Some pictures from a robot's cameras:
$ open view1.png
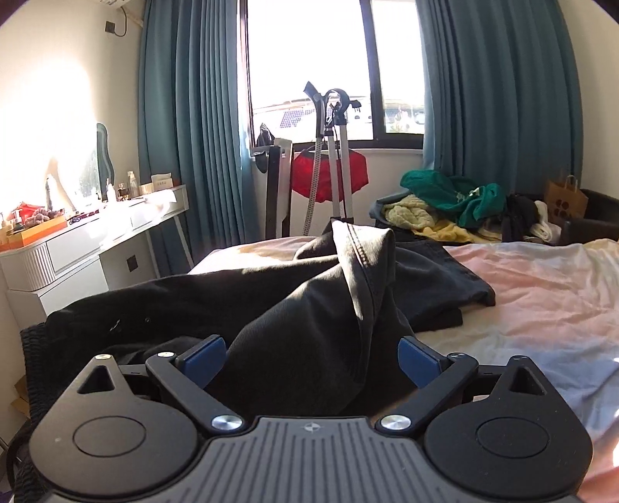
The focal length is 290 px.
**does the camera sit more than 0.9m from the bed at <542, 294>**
No.

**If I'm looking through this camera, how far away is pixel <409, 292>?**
Looks like 0.456m.

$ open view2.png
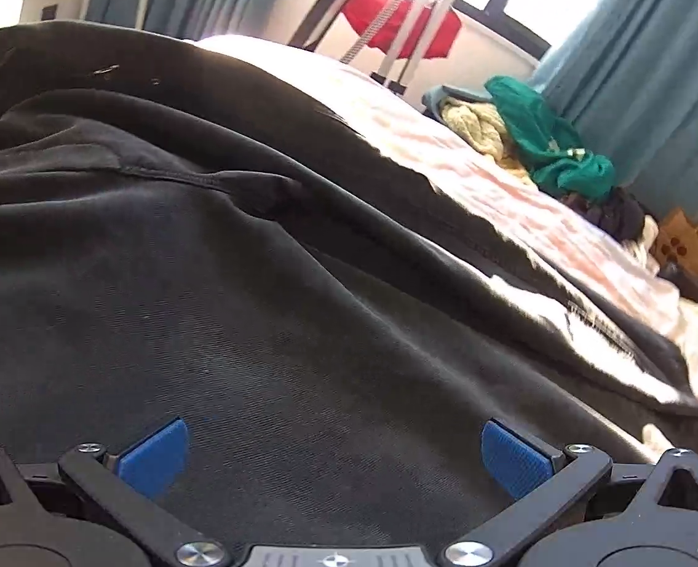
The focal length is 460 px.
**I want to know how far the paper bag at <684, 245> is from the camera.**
Around 1.575m.

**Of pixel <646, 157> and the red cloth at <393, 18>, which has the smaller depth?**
The red cloth at <393, 18> is the nearer one.

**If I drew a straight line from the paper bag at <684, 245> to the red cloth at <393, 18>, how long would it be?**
roughly 1.480m

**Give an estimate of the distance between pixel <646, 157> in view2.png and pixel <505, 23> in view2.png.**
Around 0.824m, point to point.

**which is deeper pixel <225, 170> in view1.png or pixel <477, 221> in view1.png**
Pixel <225, 170> in view1.png sits farther back.

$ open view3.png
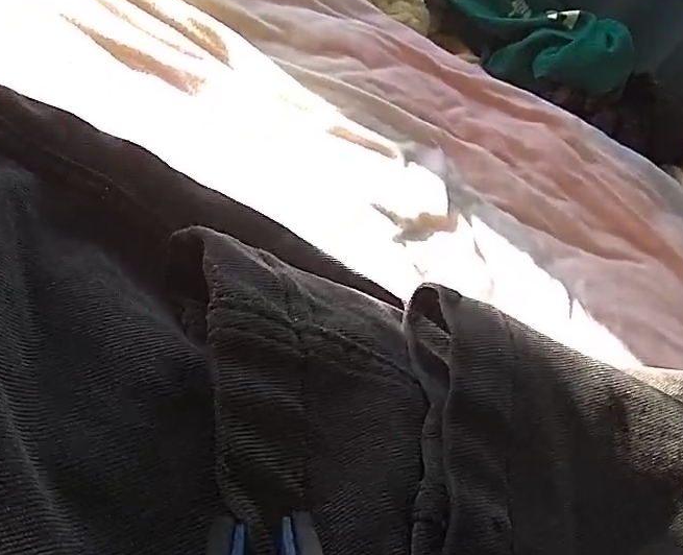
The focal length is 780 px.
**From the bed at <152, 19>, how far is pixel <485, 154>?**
Around 0.257m.

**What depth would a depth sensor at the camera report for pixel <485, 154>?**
Approximately 0.560m.

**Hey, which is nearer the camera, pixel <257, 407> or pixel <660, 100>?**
Looks like pixel <257, 407>.

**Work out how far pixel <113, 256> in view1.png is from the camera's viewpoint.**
1.471m.

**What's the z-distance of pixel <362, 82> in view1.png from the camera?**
Its depth is about 1.581m.

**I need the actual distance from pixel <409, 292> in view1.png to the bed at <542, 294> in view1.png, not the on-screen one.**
That's roughly 0.294m.

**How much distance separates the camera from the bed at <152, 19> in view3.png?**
I'd say 0.429m.

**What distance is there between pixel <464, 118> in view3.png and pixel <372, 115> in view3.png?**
I get 0.123m.

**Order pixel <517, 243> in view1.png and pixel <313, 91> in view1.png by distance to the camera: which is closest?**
Pixel <517, 243> in view1.png, it seems.

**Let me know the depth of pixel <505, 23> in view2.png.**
1.628m or so.

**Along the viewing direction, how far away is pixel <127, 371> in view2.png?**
That's 0.199m.

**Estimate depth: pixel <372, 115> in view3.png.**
Maybe 0.504m.

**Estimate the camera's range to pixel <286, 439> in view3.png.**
0.173m, roughly.

